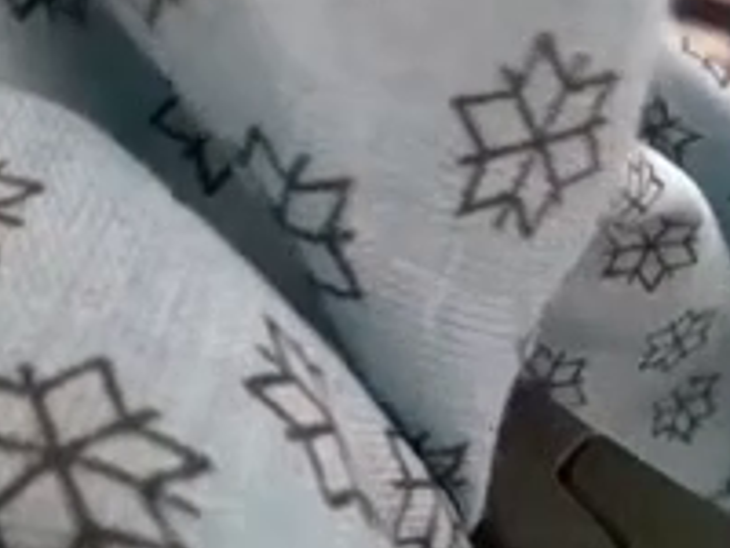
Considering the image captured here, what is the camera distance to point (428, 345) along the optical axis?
0.235 feet

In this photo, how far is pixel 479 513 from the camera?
6.9 centimetres

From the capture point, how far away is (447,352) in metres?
0.072

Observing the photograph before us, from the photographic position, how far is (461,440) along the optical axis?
0.073 meters

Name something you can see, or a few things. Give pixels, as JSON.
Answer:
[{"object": "patterned cloth", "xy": [315, 425]}]

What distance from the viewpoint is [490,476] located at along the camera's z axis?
72mm

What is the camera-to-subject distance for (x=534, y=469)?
7.3 centimetres

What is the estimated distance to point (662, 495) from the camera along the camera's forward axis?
2.77 inches

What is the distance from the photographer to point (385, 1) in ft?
0.223

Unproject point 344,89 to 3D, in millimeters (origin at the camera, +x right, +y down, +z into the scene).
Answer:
(-1, -11, 68)
